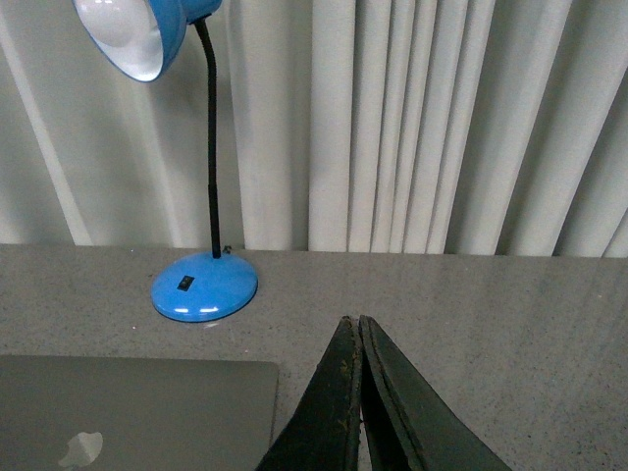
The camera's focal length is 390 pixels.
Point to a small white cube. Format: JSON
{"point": null}
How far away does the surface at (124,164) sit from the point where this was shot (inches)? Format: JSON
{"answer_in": 23.6}
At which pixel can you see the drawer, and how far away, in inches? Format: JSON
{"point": null, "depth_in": null}
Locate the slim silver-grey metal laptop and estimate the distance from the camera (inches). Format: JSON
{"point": [137, 413], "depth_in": 14.1}
